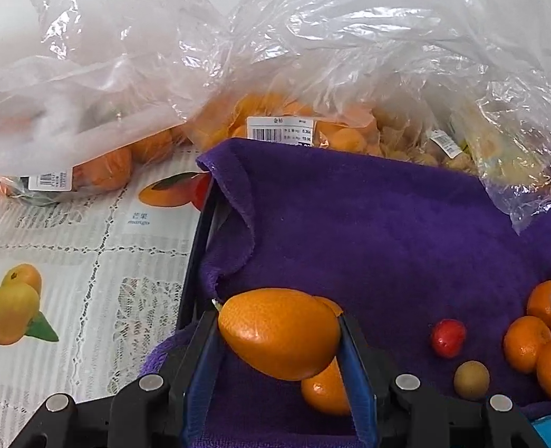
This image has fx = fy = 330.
### Please report the distance between the lens and the spot at pixel column 486, row 111. I need it in millimeters.
About 204 millimetres

### What depth does the camera see the spot at pixel column 386, row 120 at? I need it in millimeters.
About 250 millimetres

### Need the closer of the spot at pixel column 462, row 353 and the spot at pixel column 500, row 135 to the camera.
The spot at pixel column 462, row 353

### Given the spot at pixel column 335, row 425 and the spot at pixel column 43, row 196, return the one closer to the camera.
The spot at pixel column 335, row 425

### Guess how far the spot at pixel column 466, row 351 is from the lens. I need it in millimeters.
About 177 millimetres

